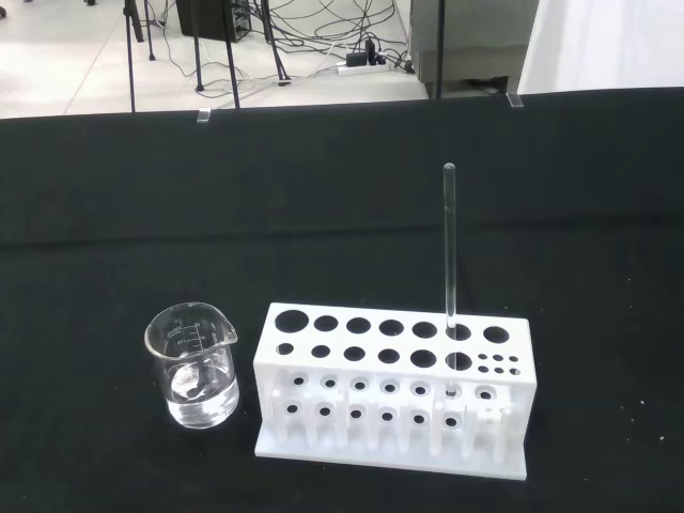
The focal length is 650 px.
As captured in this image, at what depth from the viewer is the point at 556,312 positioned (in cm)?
69.6

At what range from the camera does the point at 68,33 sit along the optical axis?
10.832 ft

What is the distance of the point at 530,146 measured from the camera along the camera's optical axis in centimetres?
95.3

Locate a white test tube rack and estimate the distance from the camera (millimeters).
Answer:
(390, 390), 548 millimeters

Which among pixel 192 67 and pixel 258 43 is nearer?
pixel 192 67

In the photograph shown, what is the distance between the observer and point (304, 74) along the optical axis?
297.9cm

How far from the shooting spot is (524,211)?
0.84 m

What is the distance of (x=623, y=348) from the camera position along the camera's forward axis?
656mm

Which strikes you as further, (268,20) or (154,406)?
(268,20)

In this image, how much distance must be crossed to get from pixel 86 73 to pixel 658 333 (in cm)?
285.6

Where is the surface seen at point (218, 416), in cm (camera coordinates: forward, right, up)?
(59.3, -11.5, -14.4)

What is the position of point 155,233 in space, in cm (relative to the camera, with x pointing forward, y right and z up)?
(82.1, -23.8, 3.0)

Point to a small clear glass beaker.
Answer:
[193,364]

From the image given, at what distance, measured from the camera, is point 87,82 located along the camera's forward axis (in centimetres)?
286.5

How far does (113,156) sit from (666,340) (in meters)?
0.76

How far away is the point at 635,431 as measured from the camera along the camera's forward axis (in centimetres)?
58.3

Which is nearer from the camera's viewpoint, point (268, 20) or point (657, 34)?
point (657, 34)

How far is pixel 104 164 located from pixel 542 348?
658 millimetres

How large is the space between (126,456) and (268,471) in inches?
5.01

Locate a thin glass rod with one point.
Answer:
(450,249)
